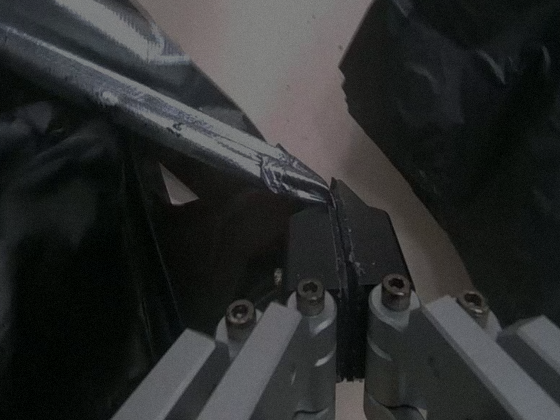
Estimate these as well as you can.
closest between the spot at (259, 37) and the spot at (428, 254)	The spot at (428, 254)
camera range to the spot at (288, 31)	43.7 cm
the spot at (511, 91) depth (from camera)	23.9 cm
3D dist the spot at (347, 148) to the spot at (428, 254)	11.9 cm
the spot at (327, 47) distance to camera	39.4 cm
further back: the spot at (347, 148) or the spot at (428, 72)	The spot at (347, 148)
